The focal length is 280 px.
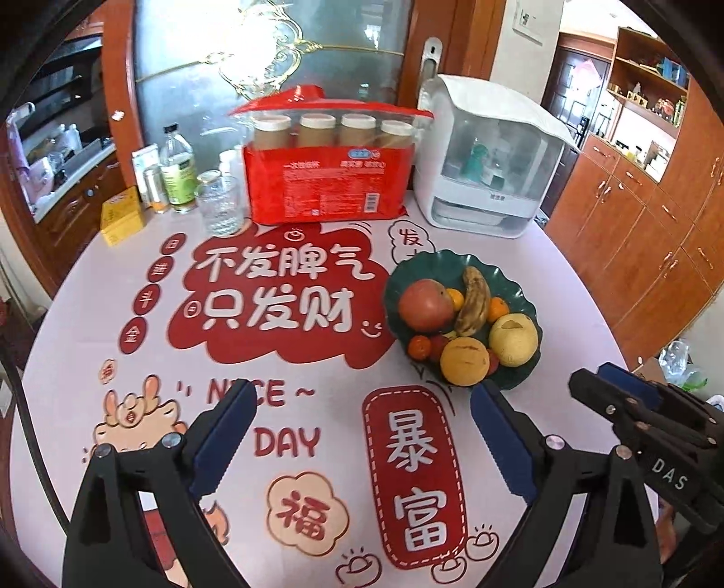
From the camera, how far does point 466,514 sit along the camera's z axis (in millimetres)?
216

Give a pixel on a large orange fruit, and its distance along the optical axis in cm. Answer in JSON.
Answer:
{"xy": [464, 361], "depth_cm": 26.3}

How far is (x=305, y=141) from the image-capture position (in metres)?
0.366

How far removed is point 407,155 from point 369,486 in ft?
1.569

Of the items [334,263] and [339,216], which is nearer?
[334,263]

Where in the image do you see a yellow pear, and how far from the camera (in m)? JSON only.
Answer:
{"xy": [513, 339], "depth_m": 0.298}

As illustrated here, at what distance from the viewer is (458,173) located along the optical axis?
42.2cm

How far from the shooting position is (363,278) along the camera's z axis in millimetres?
412

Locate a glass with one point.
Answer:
[220,208]

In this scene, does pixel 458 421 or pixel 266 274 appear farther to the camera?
pixel 266 274

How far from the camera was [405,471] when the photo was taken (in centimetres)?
24.8

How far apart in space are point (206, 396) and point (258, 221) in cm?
32.2

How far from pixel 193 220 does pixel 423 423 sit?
1.777ft

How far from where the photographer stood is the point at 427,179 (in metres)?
0.463

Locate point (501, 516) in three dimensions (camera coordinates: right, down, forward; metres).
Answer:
(0.156, 0.232, 0.212)

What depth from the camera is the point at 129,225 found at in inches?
16.52

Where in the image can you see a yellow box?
(120,218)

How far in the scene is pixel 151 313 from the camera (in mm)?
328

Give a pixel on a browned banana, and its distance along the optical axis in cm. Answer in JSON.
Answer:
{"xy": [474, 300], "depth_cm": 34.0}

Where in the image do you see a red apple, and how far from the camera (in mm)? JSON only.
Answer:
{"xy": [425, 306], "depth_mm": 322}

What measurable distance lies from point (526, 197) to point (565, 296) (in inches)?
8.26

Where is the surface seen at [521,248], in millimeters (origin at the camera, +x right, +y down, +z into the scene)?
(349, -126, 524)
